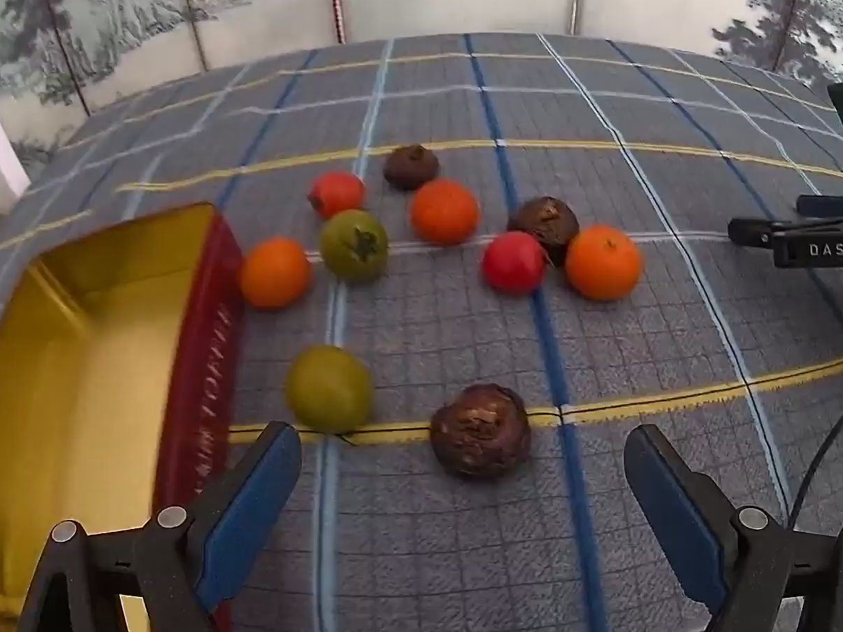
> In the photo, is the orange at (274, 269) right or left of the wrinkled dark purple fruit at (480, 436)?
left
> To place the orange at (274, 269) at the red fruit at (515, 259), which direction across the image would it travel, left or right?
right
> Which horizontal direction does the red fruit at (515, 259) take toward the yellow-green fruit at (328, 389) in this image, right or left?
left
